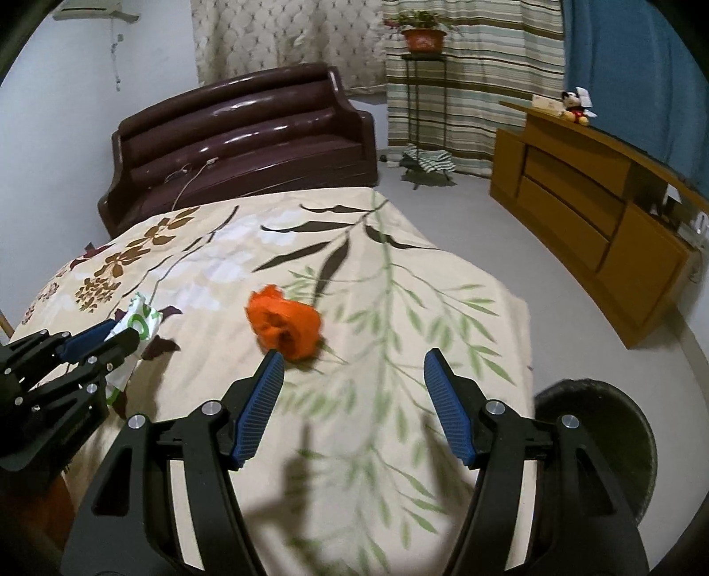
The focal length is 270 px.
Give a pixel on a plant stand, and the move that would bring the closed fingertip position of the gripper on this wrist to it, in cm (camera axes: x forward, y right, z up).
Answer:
(424, 57), offset (113.2, 44.8, 151.3)

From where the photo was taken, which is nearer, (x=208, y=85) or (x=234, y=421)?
(x=234, y=421)

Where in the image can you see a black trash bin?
(621,443)

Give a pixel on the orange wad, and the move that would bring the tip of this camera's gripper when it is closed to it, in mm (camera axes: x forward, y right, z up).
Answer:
[286, 326], offset (31, -42, 12)

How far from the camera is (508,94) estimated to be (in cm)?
133.1

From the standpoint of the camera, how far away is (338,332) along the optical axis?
197mm

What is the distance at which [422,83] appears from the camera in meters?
1.517

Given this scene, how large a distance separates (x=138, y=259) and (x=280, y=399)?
1.043ft

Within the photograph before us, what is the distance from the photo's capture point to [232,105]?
1576 millimetres

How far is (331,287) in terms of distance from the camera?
230 millimetres

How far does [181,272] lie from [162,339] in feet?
0.319

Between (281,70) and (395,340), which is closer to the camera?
(395,340)

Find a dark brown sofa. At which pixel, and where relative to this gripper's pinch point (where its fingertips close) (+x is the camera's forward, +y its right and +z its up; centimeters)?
(244, 133), offset (153.3, -80.9, 115.3)

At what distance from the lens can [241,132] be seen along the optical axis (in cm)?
166.7

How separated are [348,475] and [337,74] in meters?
2.397

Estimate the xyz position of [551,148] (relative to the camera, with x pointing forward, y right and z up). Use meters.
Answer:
(0.930, 0.936, 0.656)

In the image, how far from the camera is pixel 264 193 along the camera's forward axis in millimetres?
1523

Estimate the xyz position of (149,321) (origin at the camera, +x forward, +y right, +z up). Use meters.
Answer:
(0.163, -0.154, -0.027)

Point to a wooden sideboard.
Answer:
[598,213]

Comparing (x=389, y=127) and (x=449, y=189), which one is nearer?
(x=449, y=189)

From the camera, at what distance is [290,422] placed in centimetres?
14.7

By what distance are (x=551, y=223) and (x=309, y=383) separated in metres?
1.453
